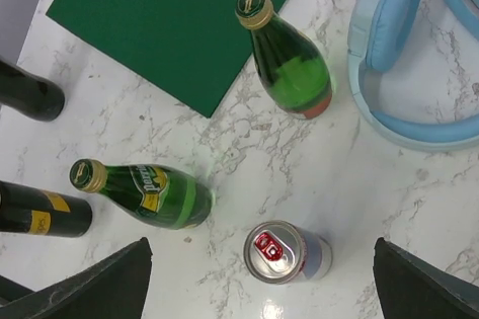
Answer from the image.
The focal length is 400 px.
Estimate the straight-line distance from the gripper tips to the can at (282, 252). Measure in inches. Format: JSON
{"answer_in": 6.6}
